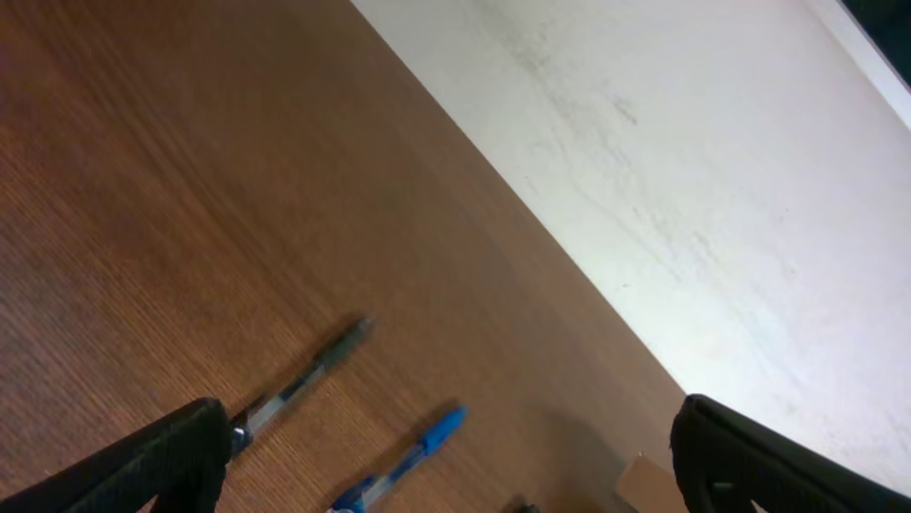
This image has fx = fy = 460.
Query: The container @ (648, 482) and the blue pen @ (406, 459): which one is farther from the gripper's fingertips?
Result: the container
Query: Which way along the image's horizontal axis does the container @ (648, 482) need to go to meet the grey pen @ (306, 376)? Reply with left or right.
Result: left
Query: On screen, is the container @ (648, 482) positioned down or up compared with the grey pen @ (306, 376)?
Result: down
